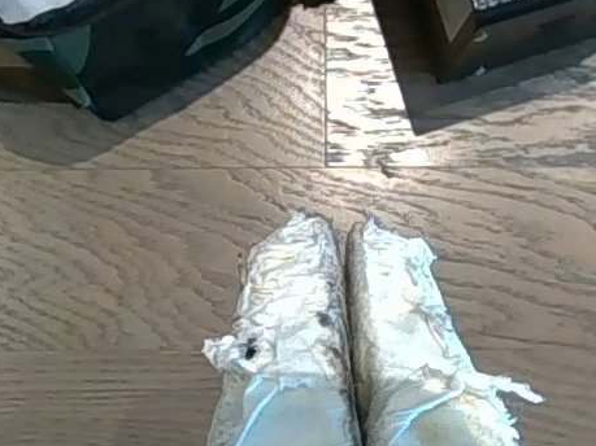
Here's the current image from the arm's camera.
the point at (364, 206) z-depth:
60.6 centimetres.
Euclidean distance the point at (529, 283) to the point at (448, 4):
20.5 centimetres.
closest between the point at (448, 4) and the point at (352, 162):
The point at (448, 4).
